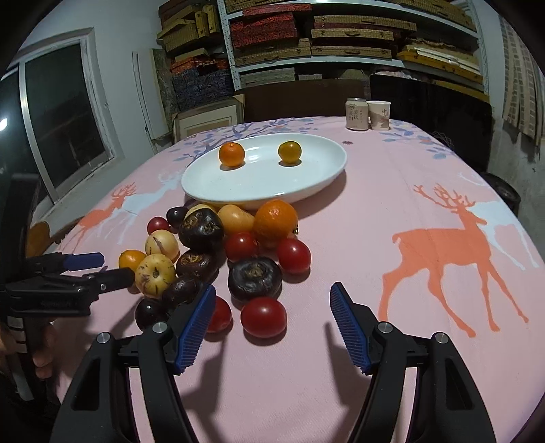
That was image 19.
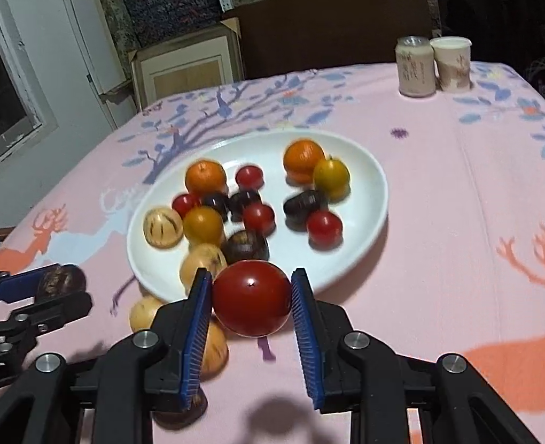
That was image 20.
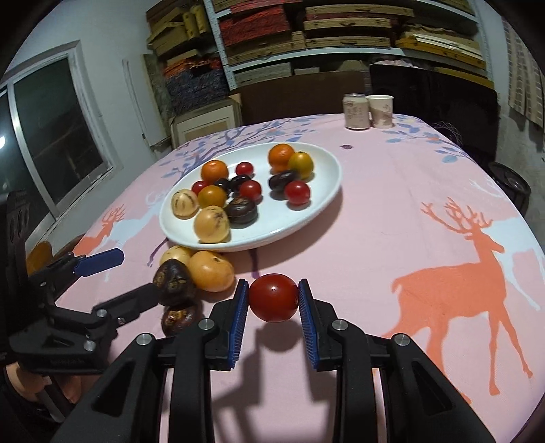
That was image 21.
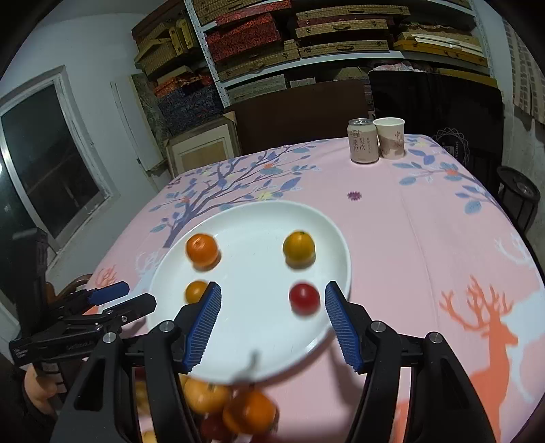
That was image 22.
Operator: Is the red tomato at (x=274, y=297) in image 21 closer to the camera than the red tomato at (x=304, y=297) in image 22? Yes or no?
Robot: yes
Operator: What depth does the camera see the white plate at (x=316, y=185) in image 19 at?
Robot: 8.8 inches
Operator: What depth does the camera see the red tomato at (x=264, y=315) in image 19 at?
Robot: 5.0 inches
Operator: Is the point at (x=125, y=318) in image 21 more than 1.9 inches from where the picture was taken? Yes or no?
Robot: yes
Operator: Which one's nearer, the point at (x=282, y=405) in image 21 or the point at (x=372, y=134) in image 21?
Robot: the point at (x=282, y=405) in image 21
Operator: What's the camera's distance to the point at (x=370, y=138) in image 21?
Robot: 15.7 inches
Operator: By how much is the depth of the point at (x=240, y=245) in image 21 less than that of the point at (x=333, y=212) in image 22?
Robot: 5.4 inches
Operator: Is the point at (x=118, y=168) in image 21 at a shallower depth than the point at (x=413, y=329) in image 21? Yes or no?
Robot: no
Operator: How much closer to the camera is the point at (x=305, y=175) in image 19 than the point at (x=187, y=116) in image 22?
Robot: 42.1 inches
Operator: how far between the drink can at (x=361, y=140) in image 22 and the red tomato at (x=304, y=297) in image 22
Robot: 13.6 inches
